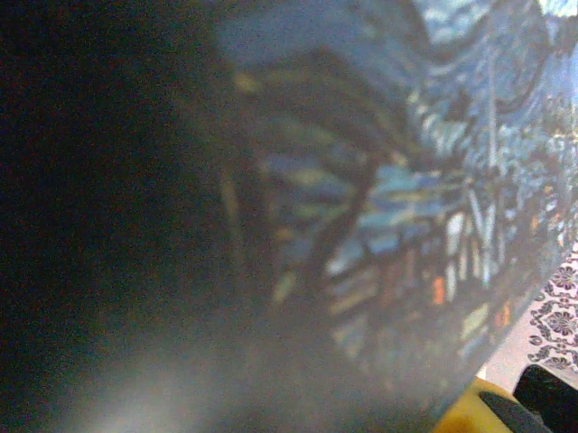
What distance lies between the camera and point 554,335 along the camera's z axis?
18.32 inches

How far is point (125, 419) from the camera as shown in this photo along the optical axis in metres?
0.034

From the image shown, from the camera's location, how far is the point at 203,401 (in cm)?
3.6

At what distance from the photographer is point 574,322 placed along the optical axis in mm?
453

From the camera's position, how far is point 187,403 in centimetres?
3.6

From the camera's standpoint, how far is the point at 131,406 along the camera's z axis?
0.111 feet

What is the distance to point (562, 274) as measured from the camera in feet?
1.529

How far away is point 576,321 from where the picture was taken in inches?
17.79
